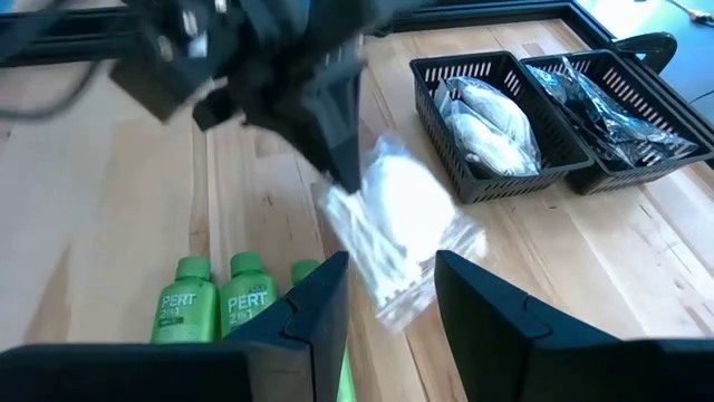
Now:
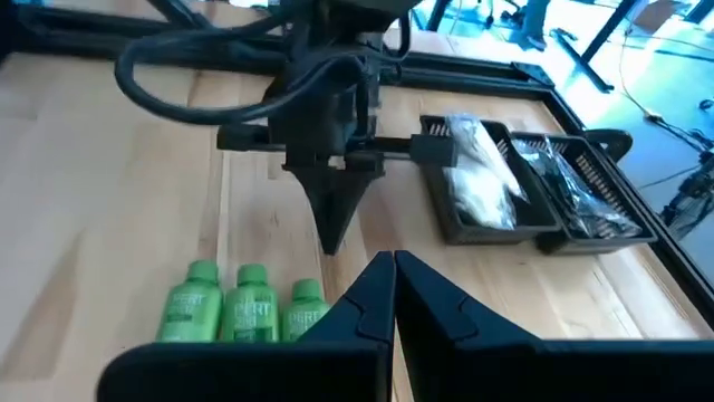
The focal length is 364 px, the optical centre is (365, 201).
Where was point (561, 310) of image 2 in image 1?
[605, 255]
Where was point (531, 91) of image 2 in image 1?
[546, 8]
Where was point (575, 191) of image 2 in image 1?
[606, 114]
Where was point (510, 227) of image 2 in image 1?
[534, 171]
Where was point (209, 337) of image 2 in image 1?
[206, 337]
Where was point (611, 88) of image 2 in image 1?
out of view
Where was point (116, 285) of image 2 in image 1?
[110, 294]
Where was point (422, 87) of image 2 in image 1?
[418, 28]
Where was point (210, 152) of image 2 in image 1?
[192, 140]
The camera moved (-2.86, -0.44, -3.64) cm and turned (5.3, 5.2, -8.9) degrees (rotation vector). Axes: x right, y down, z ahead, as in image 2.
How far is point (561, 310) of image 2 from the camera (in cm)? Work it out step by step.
Match in image 1: (605, 255)
Lens distortion: small
Corrected for the turn = (605, 255) rotated by (-5.3, -5.2, 8.9) degrees = (552, 319)
Parallax in x = 552 - 561 = -9 px, too small to triangulate
Depth by eye ≈ 35.2 cm
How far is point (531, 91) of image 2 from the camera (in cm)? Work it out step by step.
Match in image 1: (546, 8)
Lens distortion: small
Corrected for the turn = (546, 8) rotated by (-5.3, -5.2, 8.9) degrees = (523, 81)
Parallax in y = 81 - 91 = -10 px
Pixels from centre = 81 - 201 = -120 px
Depth = (focal length · move down - pixels from centre · move ahead) / parallax = (364 · (-0.44) - (-120) · (-3.64)) / (-10) = (-160.16 - 436.8) / (-10) = -596.96 / (-10) = 59.7 cm
